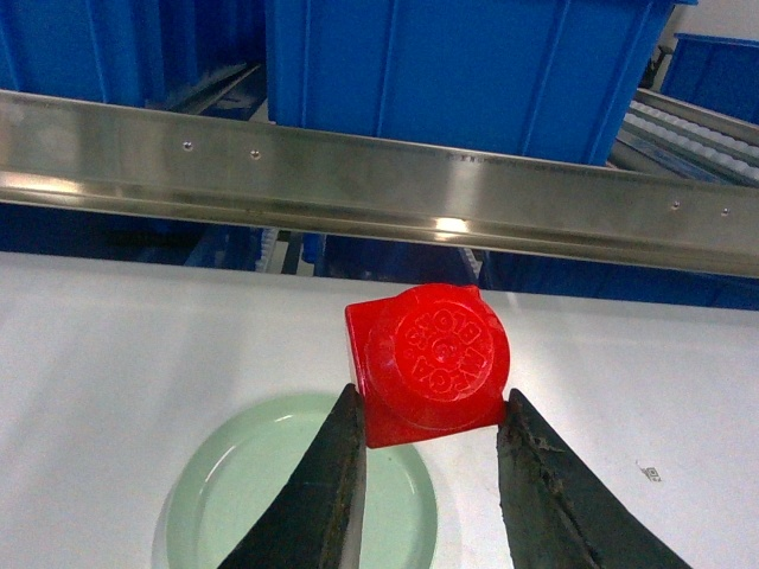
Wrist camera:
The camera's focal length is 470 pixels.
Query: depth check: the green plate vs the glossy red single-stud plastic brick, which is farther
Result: the green plate
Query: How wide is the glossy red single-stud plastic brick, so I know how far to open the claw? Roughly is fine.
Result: approx. 3 cm
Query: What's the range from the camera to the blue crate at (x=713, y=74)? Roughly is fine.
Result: approx. 119 cm
